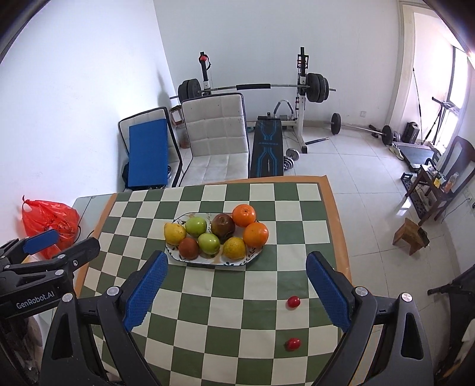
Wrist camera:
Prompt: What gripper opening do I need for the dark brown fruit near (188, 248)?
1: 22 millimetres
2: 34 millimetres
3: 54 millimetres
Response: 3

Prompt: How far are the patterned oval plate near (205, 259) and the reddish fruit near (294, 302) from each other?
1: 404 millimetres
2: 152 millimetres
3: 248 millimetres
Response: 3

